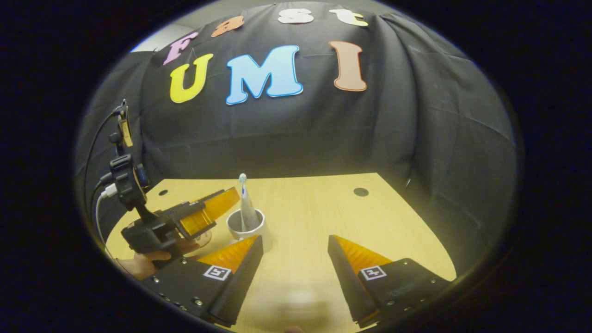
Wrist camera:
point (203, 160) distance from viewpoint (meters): 0.66
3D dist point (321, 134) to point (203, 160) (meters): 0.60
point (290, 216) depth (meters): 0.39
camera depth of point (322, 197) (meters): 0.47
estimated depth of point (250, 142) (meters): 0.63
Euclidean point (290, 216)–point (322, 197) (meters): 0.14
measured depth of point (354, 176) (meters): 0.61
